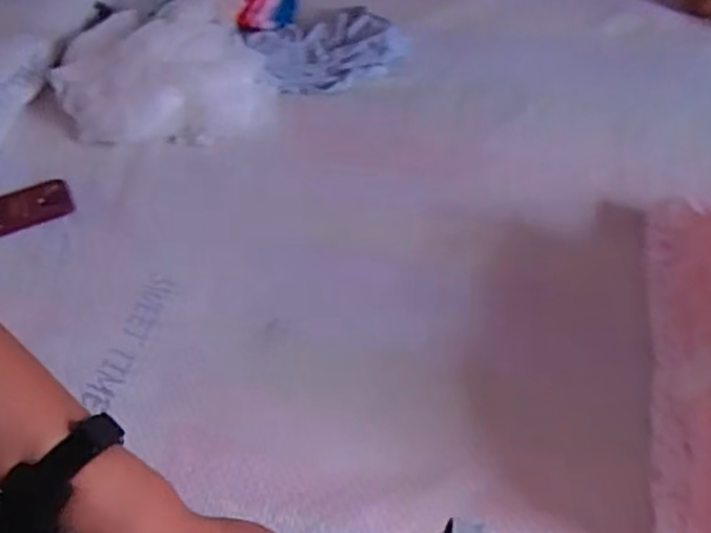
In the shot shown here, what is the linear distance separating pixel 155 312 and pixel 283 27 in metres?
0.76

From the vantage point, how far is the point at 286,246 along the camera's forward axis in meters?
1.18

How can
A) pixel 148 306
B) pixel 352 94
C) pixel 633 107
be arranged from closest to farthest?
pixel 148 306
pixel 633 107
pixel 352 94

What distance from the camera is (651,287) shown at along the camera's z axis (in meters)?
1.02

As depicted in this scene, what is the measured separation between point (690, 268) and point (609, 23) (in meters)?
0.79

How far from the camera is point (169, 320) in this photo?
1.04 meters

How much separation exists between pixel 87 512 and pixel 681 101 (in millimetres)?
1224

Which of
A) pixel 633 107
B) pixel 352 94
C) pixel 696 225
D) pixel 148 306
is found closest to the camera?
pixel 696 225

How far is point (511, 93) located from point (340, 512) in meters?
0.90

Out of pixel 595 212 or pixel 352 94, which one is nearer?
pixel 595 212

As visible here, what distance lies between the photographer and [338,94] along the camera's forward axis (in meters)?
1.36

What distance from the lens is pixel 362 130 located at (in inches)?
52.27

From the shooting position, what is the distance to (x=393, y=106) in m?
1.36

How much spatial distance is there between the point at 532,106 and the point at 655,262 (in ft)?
1.32

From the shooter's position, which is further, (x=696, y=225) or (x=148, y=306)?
(x=148, y=306)

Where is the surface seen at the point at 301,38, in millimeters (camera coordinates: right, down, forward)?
(-124, -524, 1484)

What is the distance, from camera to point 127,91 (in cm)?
129.6

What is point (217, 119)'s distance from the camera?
1.27m

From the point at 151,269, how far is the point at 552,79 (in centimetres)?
86.4

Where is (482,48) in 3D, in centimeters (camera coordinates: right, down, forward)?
(27.9, -48.0, 141.8)

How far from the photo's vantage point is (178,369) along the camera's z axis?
38.81 inches

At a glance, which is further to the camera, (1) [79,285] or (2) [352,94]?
(2) [352,94]

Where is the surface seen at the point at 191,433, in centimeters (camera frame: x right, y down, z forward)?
(-22.1, 22.5, 90.1)
